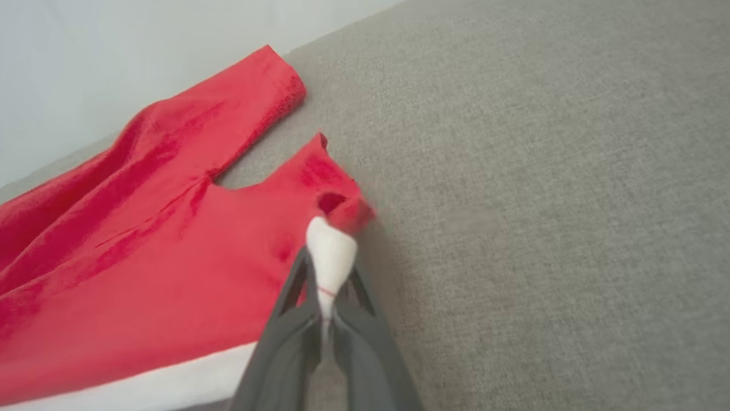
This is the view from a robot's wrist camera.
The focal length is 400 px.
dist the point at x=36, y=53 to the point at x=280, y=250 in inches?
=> 23.3 inches
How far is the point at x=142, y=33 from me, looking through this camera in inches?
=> 20.1 inches
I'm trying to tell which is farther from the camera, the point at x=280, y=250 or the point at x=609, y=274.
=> the point at x=280, y=250
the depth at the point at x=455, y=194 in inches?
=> 7.1 inches
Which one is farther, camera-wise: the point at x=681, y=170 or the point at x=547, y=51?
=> the point at x=547, y=51
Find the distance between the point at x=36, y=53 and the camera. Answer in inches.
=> 20.4 inches
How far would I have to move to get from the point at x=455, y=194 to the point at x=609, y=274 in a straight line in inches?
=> 2.6 inches
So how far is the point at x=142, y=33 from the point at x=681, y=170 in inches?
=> 23.2 inches
